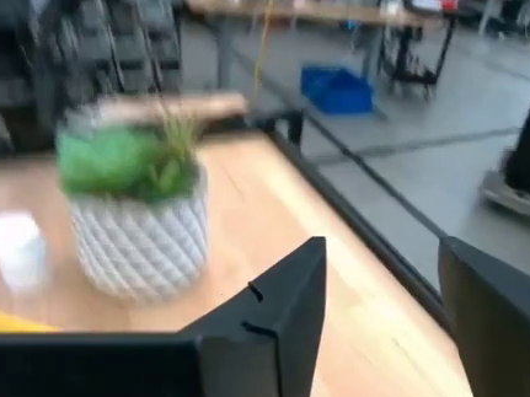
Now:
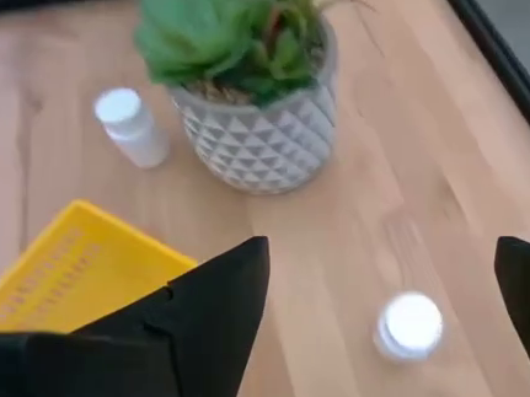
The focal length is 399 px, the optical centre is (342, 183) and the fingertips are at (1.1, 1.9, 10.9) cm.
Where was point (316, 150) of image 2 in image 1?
[194, 256]
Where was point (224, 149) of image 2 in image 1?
[117, 252]
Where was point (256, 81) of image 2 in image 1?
[146, 191]
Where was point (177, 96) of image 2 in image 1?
[81, 204]
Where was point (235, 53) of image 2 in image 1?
[133, 172]
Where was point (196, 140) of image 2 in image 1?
[90, 250]
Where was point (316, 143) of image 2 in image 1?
[194, 249]
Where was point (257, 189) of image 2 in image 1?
[143, 297]
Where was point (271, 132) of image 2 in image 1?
[159, 232]
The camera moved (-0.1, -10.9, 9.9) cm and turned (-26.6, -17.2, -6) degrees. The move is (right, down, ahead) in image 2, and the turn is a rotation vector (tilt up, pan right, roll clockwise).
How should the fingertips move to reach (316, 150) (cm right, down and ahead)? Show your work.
In image 1: (194, 256)
Lens distortion: small
With the camera's turn undone = (194, 256) rotated by (26.6, 17.2, 6) degrees = (323, 58)
Disparity in y = 58 - 150 = -92 px
Pixels from centre = 58 - 183 = -125 px
Depth = (focal length · move down - pixels from centre · move ahead) / disparity = (399 · (-10.9) - (-125) · 9.9) / (-92) = (-4349.1 - (-1237.5)) / (-92) = -3111.6 / (-92) = 33.8 cm
Right of the camera = (x - centre x) · depth / focal length = (316 - 342) · 33.8 / 399 = -2.2 cm
Down from the camera = (y - centre y) · depth / focal length = (150 - 183) · 33.8 / 399 = -2.8 cm
Offset = (right, down, depth) - fingertips = (-2.2, -2.8, 33.8) - (1.1, 1.9, 10.9) = (-3.3, -4.7, 22.9) cm
Would the fingertips close on that exact spot? no
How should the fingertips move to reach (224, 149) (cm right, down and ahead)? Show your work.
In image 1: (117, 252)
Lens distortion: small
With the camera's turn undone = (117, 252) rotated by (26.6, 17.2, 6) degrees = (256, 48)
Disparity in y = 48 - 149 = -101 px
Pixels from centre = 48 - 183 = -135 px
Depth = (focal length · move down - pixels from centre · move ahead) / disparity = (399 · (-10.9) - (-135) · 9.9) / (-101) = (-4349.1 - (-1336.5)) / (-101) = -3012.6 / (-101) = 29.8 cm
Right of the camera = (x - centre x) · depth / focal length = (224 - 342) · 29.8 / 399 = -8.8 cm
Down from the camera = (y - centre y) · depth / focal length = (149 - 183) · 29.8 / 399 = -2.5 cm
Offset = (right, down, depth) - fingertips = (-8.8, -2.5, 29.8) - (1.1, 1.9, 10.9) = (-9.9, -4.4, 18.9) cm
Would the fingertips close on that exact spot? no
